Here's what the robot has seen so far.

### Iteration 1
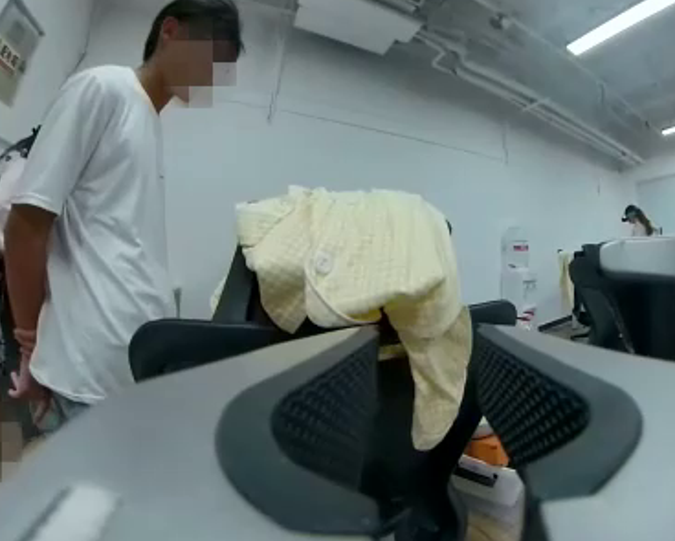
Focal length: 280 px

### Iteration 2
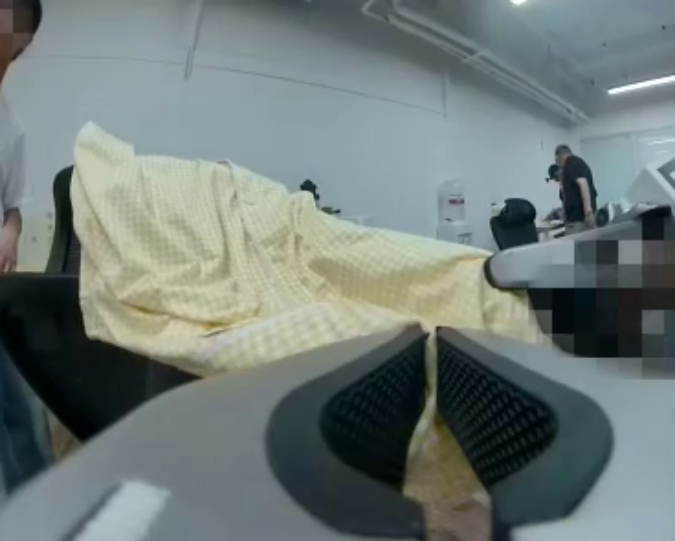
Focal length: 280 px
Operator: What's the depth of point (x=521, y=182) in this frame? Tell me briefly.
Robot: About 3.5m.
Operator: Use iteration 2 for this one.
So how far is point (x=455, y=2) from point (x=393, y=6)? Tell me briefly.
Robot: Estimated: 1.2m.
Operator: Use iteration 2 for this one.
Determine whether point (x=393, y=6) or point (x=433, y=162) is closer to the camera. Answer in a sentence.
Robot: Point (x=393, y=6) is in front.
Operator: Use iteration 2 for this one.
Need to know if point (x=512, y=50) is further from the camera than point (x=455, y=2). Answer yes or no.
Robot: Yes.
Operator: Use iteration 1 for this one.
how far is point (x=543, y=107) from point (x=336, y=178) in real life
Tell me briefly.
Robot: Around 2.7m.
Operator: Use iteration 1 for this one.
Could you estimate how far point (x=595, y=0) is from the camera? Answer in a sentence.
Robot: It's 1.0m away.
